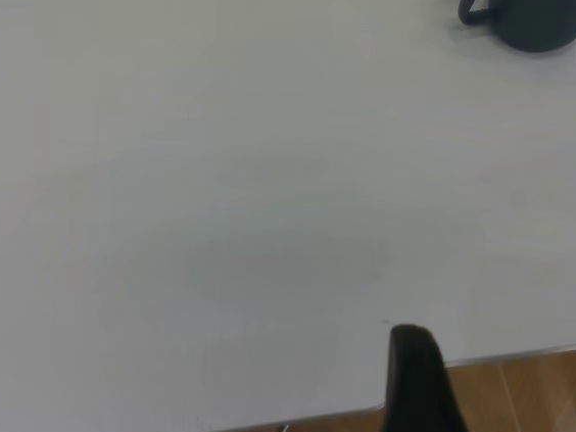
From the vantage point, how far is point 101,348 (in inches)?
18.27

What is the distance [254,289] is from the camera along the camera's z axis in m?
0.479

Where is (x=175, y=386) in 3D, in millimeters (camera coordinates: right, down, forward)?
(-81, 122, 450)

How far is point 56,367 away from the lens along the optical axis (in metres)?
0.459

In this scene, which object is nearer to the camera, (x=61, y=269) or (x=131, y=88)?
(x=61, y=269)

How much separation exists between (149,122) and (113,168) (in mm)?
53

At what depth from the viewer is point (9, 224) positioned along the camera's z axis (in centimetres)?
51.2

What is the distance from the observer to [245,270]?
48.7 cm

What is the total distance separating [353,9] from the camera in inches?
23.69

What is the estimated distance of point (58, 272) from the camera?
0.492m

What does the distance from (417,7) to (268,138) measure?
201 mm

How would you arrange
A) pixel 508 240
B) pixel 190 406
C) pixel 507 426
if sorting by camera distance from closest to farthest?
1. pixel 190 406
2. pixel 508 240
3. pixel 507 426

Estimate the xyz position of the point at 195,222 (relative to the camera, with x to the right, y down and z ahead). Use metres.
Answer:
(-0.075, 0.005, 0.507)

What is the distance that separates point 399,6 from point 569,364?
90.8 cm

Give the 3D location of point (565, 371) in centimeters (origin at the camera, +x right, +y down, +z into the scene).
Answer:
(54.1, 30.4, 121.7)

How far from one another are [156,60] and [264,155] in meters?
0.143

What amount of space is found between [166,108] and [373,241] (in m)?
0.218

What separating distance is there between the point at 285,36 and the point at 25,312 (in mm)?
329

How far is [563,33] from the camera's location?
21.27 inches

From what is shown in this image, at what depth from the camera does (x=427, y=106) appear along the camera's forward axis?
21.61 inches

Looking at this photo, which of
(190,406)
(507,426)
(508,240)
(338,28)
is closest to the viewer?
(190,406)

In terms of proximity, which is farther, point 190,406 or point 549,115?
point 549,115

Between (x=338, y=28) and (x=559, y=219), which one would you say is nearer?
(x=559, y=219)
